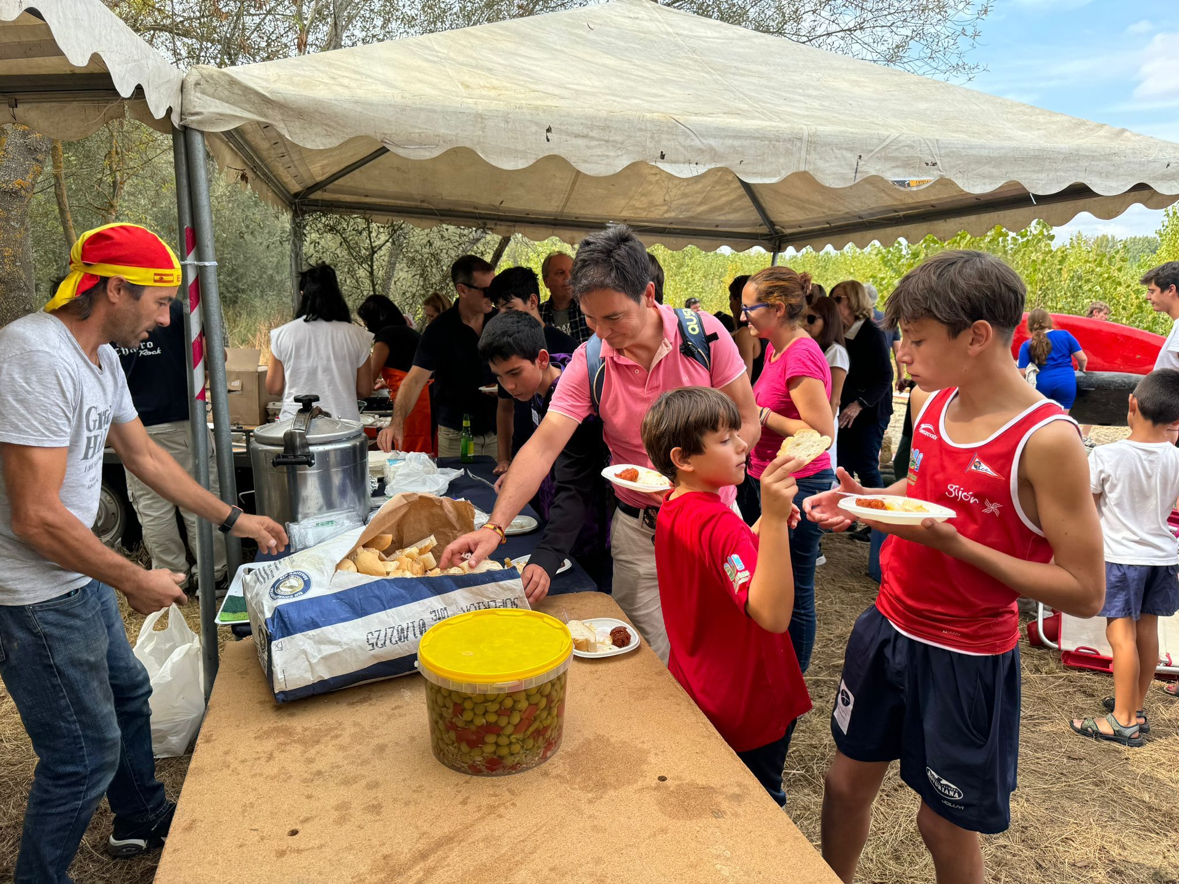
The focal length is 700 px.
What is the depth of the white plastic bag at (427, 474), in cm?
315.2
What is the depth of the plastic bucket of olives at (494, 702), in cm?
120.2
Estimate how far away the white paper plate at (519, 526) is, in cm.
272.3
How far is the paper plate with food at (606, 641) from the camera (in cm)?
171.9
